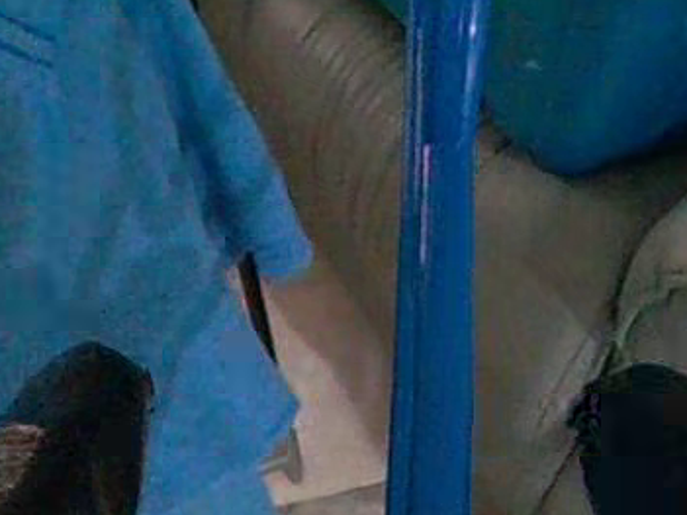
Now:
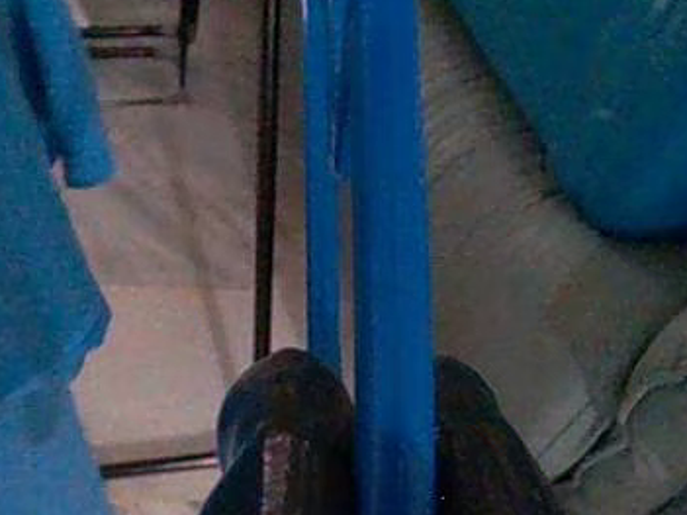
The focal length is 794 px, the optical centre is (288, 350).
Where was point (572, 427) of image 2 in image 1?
[578, 360]
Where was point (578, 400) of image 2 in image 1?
[577, 336]
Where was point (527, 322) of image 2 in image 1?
[511, 273]
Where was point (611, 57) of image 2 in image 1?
[525, 11]
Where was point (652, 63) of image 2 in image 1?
[564, 9]
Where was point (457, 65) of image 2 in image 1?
[383, 45]
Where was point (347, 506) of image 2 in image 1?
on the gripper
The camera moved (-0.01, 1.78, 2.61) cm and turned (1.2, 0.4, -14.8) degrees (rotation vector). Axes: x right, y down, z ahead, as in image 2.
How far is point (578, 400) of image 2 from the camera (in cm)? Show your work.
Same point in image 1: (577, 336)
Lens distortion: small
Without the rotation = (577, 336) rotated by (-1.2, -0.4, 14.8) degrees = (563, 426)
Disparity in y = 426 − 400 = 26 px
Pixels from centre = 426 − 350 = 76 px
Depth = (focal length × move down − pixels from centre × move ahead) / disparity = (794 × 1.78 − 76 × 2.61) / 26 = (1413.32 − 198.36) / 26 = 1214.96 / 26 = 46.7 cm
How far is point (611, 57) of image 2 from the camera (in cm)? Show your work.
Same point in image 1: (525, 11)
Lens distortion: small
Without the rotation = (525, 11) rotated by (-1.2, -0.4, 14.8) degrees = (593, 101)
Disparity in y = 101 − 57 = 44 px
Pixels from centre = 101 − 350 = -249 px
Depth = (focal length × move down − pixels from centre × move ahead) / disparity = (794 × 1.78 − (-249) × 2.61) / 44 = (1413.32 − (-649.89)) / 44 = 2063.21 / 44 = 46.9 cm
